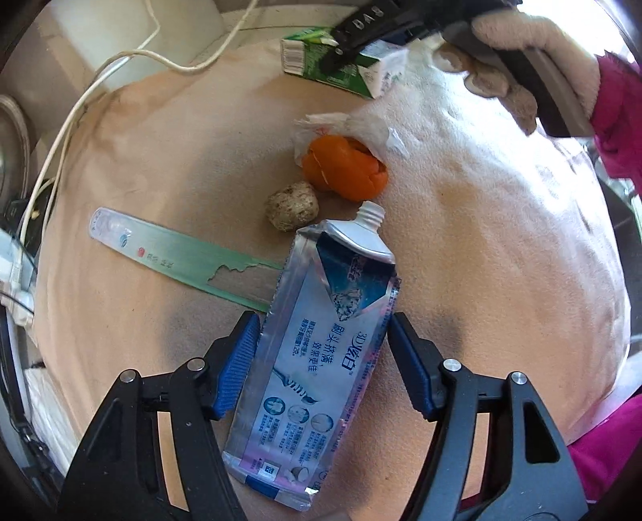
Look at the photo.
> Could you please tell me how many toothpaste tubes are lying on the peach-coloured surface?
There is one toothpaste tube.
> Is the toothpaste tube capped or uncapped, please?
Uncapped
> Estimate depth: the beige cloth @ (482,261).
Around 13.0 centimetres.
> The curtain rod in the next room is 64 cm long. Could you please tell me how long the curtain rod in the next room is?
64 cm long
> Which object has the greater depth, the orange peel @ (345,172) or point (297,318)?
The orange peel @ (345,172) lies farther out.
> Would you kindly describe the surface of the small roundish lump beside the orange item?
It is rough and speckled in beige and grey tones.
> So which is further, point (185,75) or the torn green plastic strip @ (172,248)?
point (185,75)
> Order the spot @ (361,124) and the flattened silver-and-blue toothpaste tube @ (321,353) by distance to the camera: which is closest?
The flattened silver-and-blue toothpaste tube is nearer the lens.
